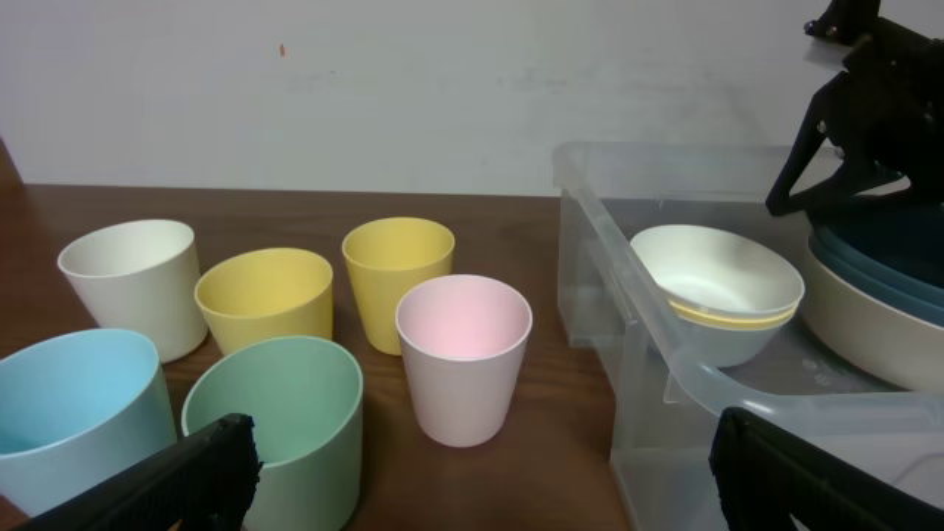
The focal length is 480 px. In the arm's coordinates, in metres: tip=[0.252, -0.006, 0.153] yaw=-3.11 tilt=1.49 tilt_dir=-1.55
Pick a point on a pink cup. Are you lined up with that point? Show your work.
Pink cup: pixel (463, 311)
Where the gripper would land if lowered straight down: below the image
Gap right in the image: about 0.000 m
Gap up in the image: about 0.181 m
Image right, in the arm's axes = (cos(yaw), sin(yaw)) = (cos(-3.11), sin(-3.11)) = (-1.000, -0.032)
Image up, in the arm's axes = (-sin(yaw), cos(yaw)) = (0.032, -1.000)
Move = gap right * image right + gap up * image up = 0.000 * (-1.000, -0.032) + 0.181 * (0.032, -1.000) = (0.006, -0.181) m
Goal = tip + move = (0.252, -0.006) + (0.006, -0.181) = (0.258, -0.187) m
Length of the move = sqrt(0.006^2 + (-0.181)^2) = 0.181 m
Lined up (within 0.02 m)? 0.181 >= 0.02, so no
